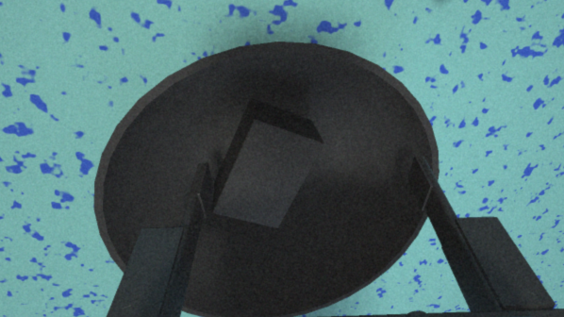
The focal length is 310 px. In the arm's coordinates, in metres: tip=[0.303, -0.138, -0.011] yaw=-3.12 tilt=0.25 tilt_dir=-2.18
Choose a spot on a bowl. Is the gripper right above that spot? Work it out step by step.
Bowl: at (328, 213)
Going straight down, the gripper lands at: (308, 164)
Offset right in the picture ≈ 0.017 m
Offset up in the picture ≈ -0.050 m
Picture right, in the arm's axes = (cos(yaw), sin(yaw)) = (cos(-3.12), sin(-3.12)) = (-1.000, -0.022)
Picture up, in the arm's axes = (-sin(yaw), cos(yaw)) = (0.022, -1.000)
Move = offset right * picture right + offset up * picture up = 0.017 * (-1.000, -0.022) + (-0.050) * (0.022, -1.000) = (-0.018, 0.050) m
Goal = tip + move = (0.303, -0.138) + (-0.018, 0.050) = (0.285, -0.088) m
Distance to move = sqrt((-0.018)^2 + 0.050^2) = 0.053 m
Lined up (within 0.02 m)? 0.053 >= 0.02, so no
